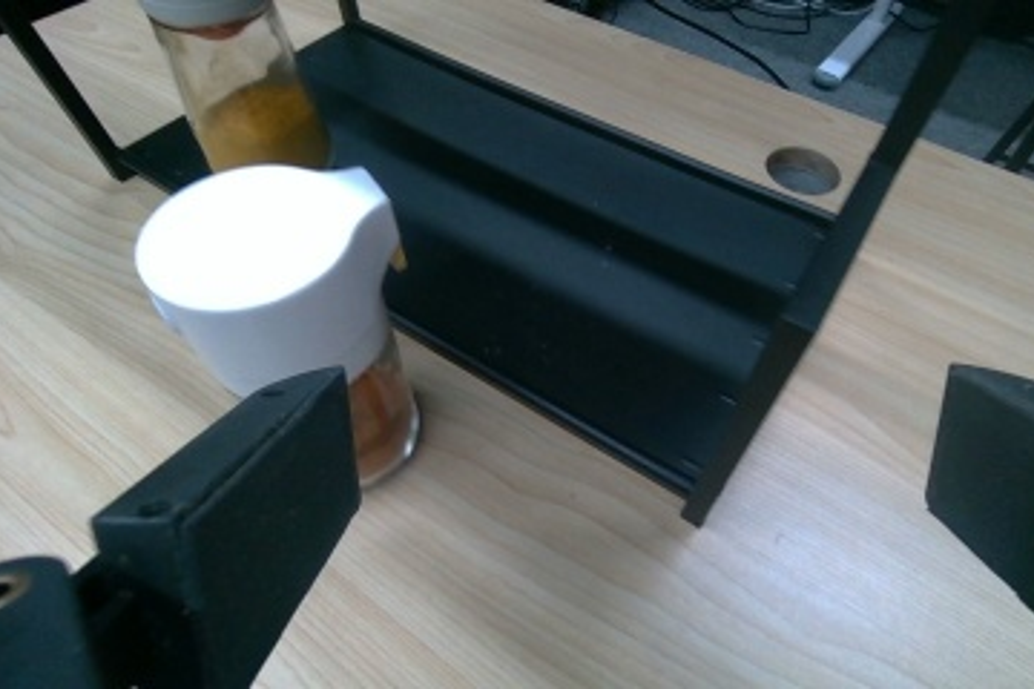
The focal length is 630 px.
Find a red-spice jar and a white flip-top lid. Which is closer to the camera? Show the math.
Red-spice jar: at (251, 113), depth ≈ 30.3 cm
White flip-top lid: at (265, 245), depth ≈ 17.5 cm
Compare the depths: 17.5 < 30.3
Answer: white flip-top lid
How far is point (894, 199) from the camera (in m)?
0.402
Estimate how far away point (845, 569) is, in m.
0.260
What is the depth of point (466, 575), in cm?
25.1
